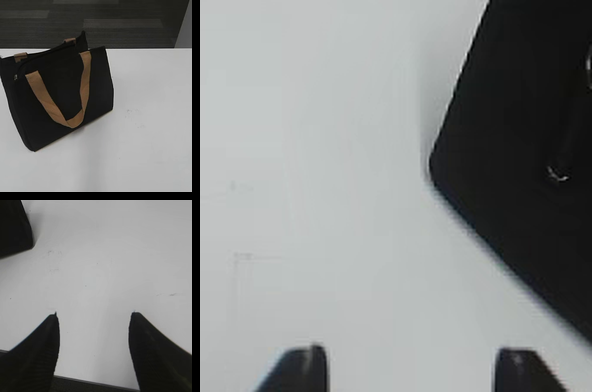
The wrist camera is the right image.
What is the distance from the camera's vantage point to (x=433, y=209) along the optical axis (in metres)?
0.448

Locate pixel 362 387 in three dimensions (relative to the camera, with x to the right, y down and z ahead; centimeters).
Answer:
(-1.5, 8.4, 37.7)

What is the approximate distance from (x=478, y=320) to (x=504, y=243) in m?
0.041

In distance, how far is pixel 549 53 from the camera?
0.345 m

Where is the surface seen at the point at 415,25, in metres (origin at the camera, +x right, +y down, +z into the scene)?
(0.013, -0.111, 0.553)

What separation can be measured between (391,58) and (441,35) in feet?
0.130

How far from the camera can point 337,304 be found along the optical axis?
0.406 m

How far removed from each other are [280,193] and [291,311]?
75mm

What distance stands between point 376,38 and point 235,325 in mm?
225

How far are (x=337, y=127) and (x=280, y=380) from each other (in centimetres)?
38.9

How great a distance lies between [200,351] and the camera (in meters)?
0.388

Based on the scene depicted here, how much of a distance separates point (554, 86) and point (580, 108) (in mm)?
17

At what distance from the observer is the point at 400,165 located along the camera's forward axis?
1.537ft

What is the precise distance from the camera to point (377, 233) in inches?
17.14

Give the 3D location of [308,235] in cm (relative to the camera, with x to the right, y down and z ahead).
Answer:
(-4.5, 2.0, 43.4)

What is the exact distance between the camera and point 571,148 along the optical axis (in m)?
0.355

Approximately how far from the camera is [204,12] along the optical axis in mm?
556

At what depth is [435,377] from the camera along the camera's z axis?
381 millimetres
